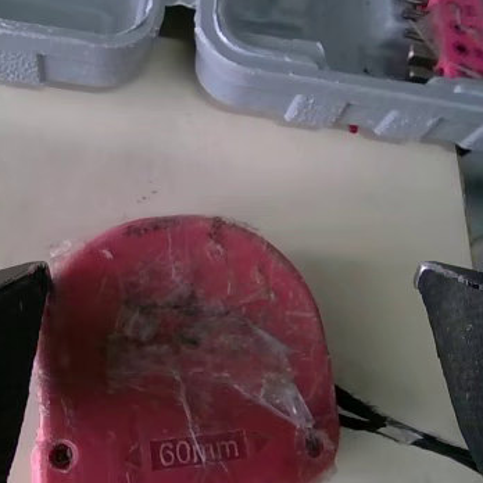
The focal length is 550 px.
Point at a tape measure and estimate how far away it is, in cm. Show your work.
Pixel: (183, 362)
Opposite edges: (37, 385), (325, 339)
Size in the image = √((325 - 37)² + (385 - 339)²) = 292 px
True size ≈ 5.4 cm
Depth = focal length × true size / size in the image = 550 × 5.4 / 292 = 10.2 cm
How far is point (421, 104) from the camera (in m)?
0.13
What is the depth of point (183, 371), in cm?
9.8
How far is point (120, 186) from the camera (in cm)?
13.0
